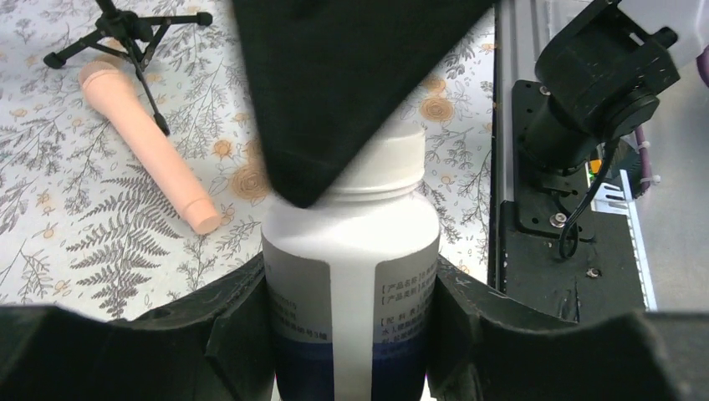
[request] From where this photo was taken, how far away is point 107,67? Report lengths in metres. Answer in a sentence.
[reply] The camera is separated from point 107,67 by 0.372 m.
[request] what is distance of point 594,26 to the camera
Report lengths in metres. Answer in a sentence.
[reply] The depth of point 594,26 is 0.263 m.
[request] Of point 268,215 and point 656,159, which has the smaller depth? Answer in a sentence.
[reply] Weighing point 268,215 against point 656,159 for camera distance, the nearer is point 268,215.
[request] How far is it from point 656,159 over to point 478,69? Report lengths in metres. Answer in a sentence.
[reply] Measured in 3D, the distance from point 656,159 to point 478,69 is 0.218 m.
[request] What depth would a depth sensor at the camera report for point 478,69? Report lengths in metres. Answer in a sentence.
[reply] The scene depth at point 478,69 is 0.446 m.
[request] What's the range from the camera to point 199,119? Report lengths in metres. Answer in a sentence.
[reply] From the viewpoint of this photo, point 199,119 is 0.396 m away.
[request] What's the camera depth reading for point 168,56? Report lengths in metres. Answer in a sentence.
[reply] Looking through the camera, point 168,56 is about 0.445 m away.
